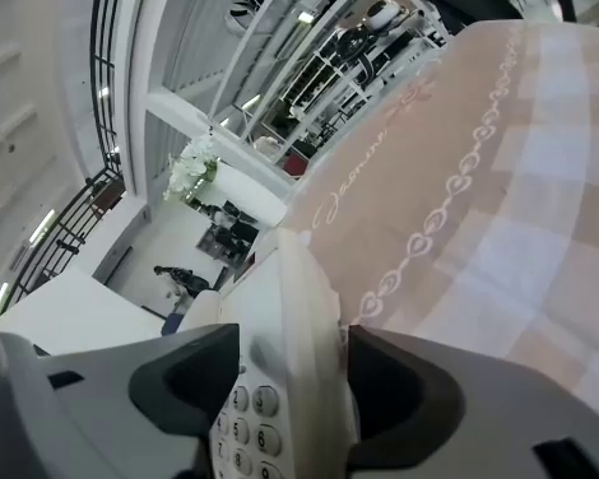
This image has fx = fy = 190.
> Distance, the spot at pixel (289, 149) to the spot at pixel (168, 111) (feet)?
5 feet
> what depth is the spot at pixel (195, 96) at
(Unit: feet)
8 feet
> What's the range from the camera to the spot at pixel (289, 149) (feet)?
8 feet
